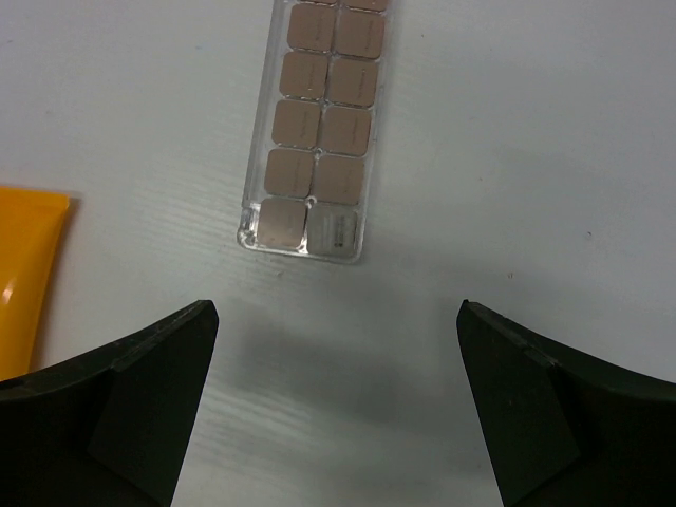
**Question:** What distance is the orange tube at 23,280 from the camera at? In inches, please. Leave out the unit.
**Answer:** 6.7

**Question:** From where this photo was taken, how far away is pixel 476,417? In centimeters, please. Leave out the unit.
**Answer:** 17.9

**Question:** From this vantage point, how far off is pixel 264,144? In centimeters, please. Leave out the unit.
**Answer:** 18.4

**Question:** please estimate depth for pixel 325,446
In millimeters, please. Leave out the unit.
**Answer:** 179

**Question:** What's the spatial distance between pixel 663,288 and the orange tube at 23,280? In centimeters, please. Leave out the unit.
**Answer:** 27.4

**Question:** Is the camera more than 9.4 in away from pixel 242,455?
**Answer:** no

